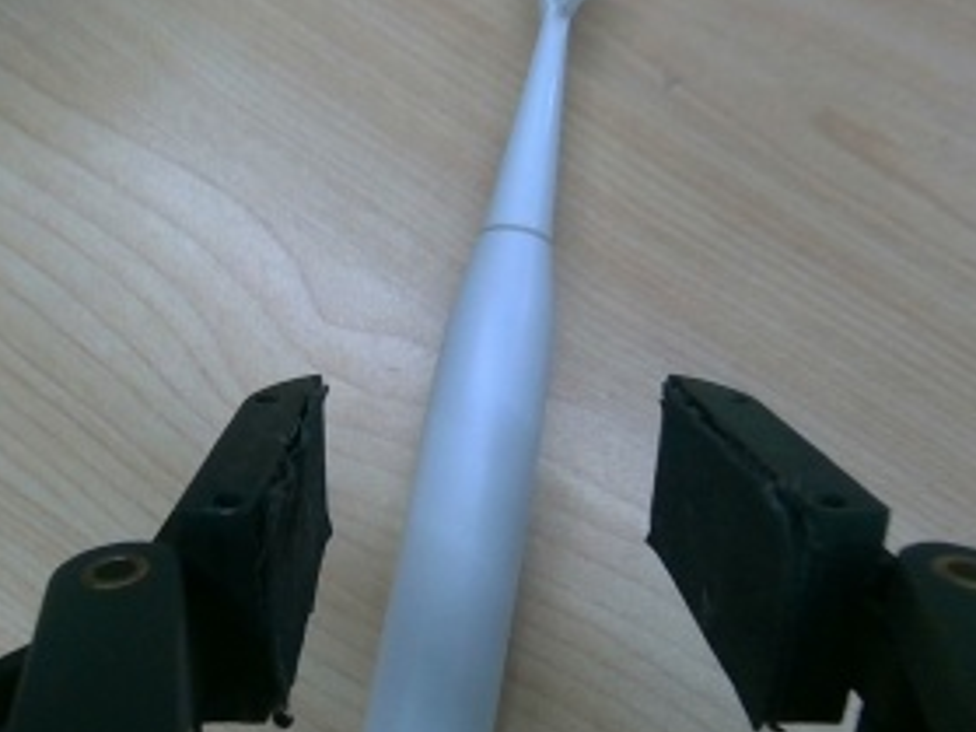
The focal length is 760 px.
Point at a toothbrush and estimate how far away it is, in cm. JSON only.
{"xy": [442, 646], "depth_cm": 14.6}
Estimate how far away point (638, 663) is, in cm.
16.0
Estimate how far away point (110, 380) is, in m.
0.180
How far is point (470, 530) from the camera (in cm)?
15.1
